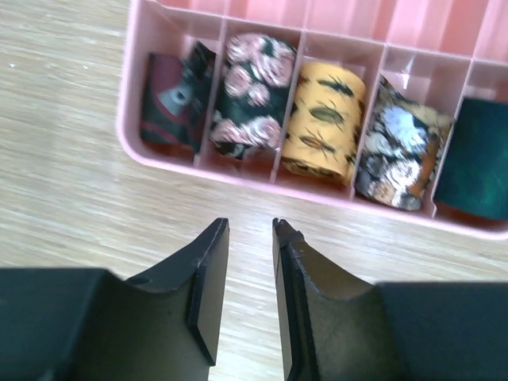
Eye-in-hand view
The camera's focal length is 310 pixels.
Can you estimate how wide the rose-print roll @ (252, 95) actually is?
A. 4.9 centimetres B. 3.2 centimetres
A

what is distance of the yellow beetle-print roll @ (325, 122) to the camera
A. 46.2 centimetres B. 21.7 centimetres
B

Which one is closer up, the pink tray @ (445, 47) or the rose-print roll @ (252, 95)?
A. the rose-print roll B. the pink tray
A

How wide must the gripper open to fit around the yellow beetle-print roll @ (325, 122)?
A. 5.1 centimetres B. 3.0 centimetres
A

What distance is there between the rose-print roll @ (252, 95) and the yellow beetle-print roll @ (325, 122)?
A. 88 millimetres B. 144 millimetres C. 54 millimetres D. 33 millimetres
C

